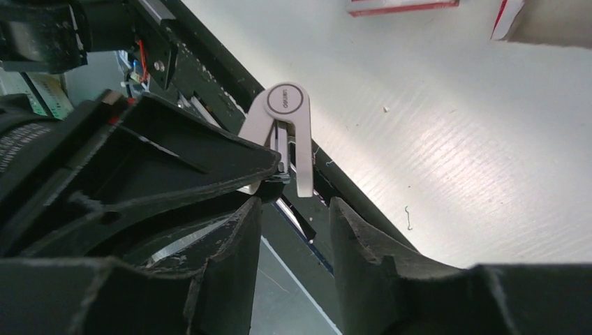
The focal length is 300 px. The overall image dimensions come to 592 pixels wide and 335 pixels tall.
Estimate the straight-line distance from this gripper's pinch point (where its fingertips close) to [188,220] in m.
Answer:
0.062

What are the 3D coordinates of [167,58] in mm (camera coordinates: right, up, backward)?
(-164, 136, -372)

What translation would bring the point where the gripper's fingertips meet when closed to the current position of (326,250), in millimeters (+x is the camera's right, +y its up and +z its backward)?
(31, -70, -165)

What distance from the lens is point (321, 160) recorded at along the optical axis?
28.1 cm

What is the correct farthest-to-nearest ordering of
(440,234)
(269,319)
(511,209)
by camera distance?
1. (269,319)
2. (440,234)
3. (511,209)

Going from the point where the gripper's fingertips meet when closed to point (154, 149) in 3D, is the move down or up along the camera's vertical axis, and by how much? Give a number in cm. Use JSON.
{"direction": "up", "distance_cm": 2.7}

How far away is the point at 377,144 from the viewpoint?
23.6 centimetres

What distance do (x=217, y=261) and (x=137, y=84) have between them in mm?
477

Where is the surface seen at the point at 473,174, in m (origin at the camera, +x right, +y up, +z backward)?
(0.116, -0.004, -0.197)

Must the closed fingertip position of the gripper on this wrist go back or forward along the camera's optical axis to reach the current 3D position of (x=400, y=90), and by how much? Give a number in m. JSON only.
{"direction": "forward", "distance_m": 0.060}

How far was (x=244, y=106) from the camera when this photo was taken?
0.325m

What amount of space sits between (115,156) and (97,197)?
20mm

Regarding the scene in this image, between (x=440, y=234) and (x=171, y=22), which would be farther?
(x=171, y=22)

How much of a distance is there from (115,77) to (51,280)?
1.904 feet

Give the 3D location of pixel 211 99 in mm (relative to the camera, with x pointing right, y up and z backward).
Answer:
(-104, 81, -356)

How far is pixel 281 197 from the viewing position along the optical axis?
0.333 metres

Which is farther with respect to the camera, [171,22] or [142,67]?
[142,67]

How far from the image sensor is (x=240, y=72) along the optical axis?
1.025 ft

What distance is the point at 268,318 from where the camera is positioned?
44.9 cm

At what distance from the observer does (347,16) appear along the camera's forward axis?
0.216 meters

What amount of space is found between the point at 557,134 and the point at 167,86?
40.7cm

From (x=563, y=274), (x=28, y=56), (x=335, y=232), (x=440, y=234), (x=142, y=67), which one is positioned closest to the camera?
(x=563, y=274)

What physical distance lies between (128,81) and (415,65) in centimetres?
44.5

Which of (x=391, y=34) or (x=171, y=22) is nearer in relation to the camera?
(x=391, y=34)

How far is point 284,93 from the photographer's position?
16.0 centimetres

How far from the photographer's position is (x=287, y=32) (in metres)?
0.254

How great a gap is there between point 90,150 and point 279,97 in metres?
0.094
